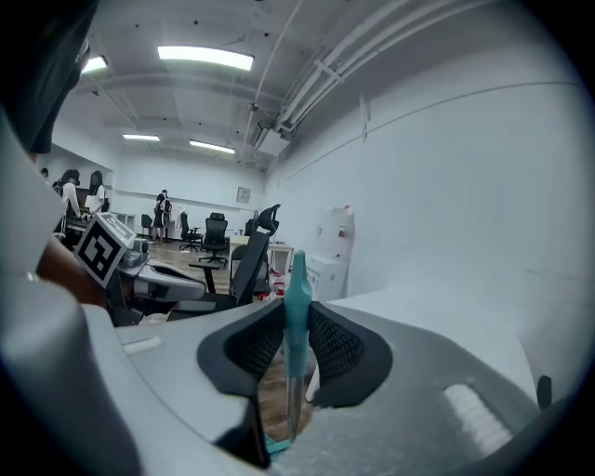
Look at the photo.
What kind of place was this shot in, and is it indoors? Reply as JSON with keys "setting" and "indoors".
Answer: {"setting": "office or workshop space", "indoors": true}
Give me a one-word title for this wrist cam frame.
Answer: Gripping
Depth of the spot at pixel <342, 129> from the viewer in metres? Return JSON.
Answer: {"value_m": 1.47}
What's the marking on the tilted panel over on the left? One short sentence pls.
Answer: It has a black and white square fiducial-style marker on it.
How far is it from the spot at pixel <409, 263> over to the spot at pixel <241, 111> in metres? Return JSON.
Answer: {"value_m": 3.76}
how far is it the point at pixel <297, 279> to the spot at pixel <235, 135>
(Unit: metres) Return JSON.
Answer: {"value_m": 4.44}
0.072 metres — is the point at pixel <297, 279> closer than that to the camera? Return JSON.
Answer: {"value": false}
